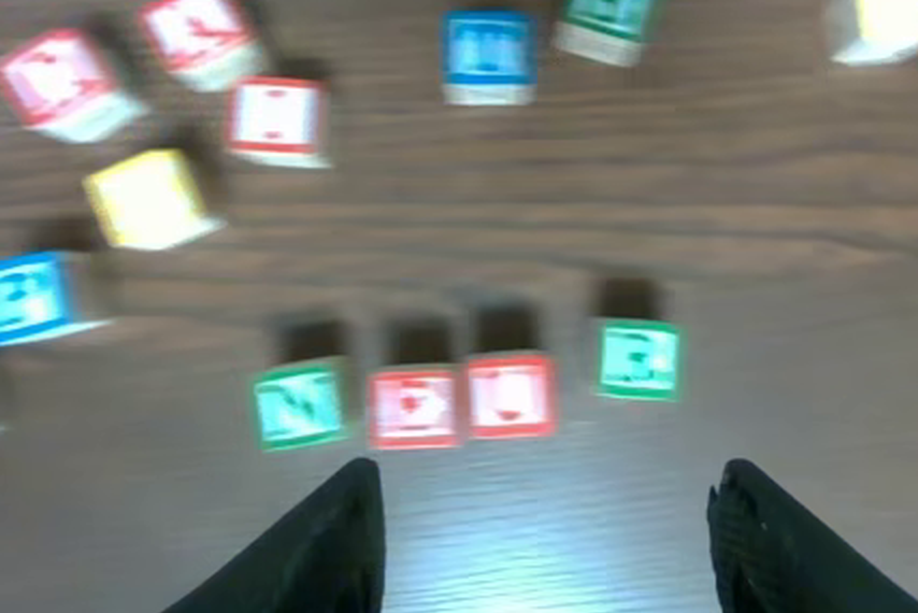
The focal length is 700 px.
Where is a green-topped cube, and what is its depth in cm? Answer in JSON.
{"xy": [611, 3], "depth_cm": 28.2}
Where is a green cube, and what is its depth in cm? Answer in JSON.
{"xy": [639, 340], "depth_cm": 27.7}
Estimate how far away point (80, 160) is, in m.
0.29
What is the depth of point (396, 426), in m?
0.27
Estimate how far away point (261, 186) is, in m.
0.30
